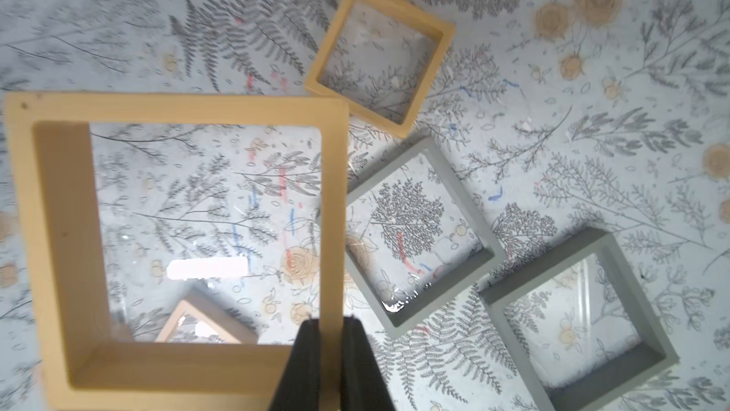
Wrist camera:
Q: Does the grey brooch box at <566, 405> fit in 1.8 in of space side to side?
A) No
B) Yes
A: A
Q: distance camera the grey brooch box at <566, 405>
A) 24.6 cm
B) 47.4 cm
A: A
